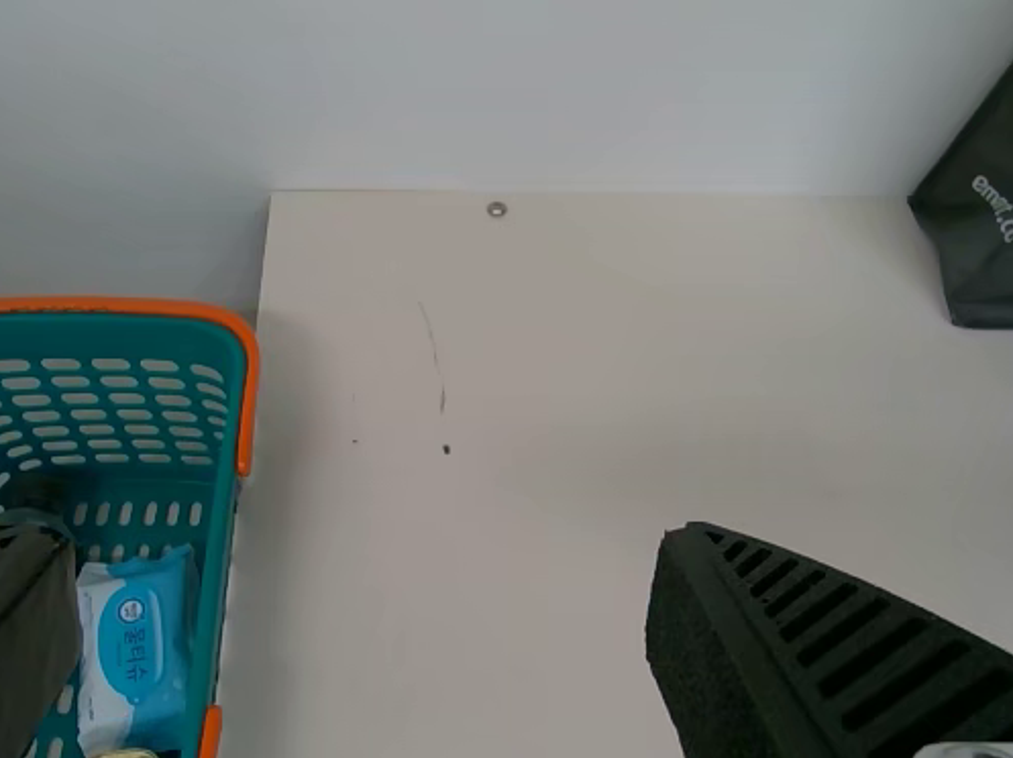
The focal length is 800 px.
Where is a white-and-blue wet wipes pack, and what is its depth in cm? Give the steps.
Pixel: (135, 602)
Endpoints: (137, 559), (137, 746)
Apparent size = 746 - 559 = 187 px
Physical size ≈ 13.2 cm
Distance = focal length · physical size / apparent size = 800 · 13.2 / 187 = 56.5 cm
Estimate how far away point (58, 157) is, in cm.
57.3
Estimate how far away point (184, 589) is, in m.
0.555
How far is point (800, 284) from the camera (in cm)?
56.4
